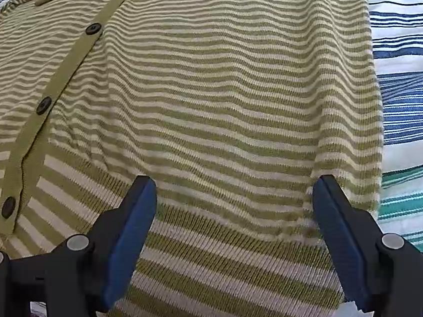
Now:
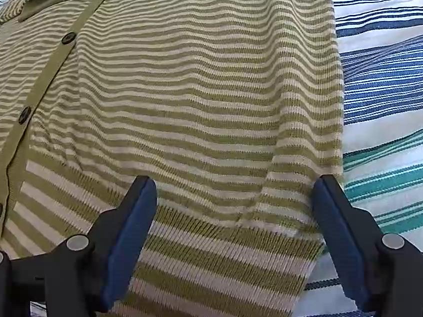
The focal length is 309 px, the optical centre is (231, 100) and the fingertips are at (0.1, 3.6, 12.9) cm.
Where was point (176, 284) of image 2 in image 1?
[214, 296]
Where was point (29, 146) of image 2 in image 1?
[48, 139]
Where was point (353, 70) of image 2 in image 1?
[390, 92]
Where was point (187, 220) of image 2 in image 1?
[226, 231]
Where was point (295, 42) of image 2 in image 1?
[336, 60]
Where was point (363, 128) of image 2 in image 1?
[399, 149]
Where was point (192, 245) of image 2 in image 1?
[231, 257]
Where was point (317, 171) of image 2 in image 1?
[358, 185]
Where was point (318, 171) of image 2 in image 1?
[358, 185]
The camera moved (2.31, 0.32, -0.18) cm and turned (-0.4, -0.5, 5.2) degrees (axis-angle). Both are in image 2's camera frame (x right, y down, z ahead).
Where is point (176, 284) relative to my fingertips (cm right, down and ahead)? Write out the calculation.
In image 1: (214, 296)
Lens distortion: too large to triangulate
Depth by eye ~ 11.0 cm
Right of the camera ~ -2.3 cm
Down from the camera ~ 7.6 cm
Offset = (right, down, depth) - fingertips = (-2.3, 7.6, 11.0) - (0.1, 3.6, 12.9) = (-2.4, 4.0, -1.9) cm
Between the fingers? no
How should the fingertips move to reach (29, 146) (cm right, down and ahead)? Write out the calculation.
In image 1: (48, 139)
Lens distortion: too large to triangulate
Depth by eye ~ 17.3 cm
Right of the camera ~ -13.5 cm
Down from the camera ~ 3.1 cm
Offset = (right, down, depth) - fingertips = (-13.5, 3.1, 17.3) - (0.1, 3.6, 12.9) = (-13.6, -0.5, 4.4) cm
Between the fingers? no
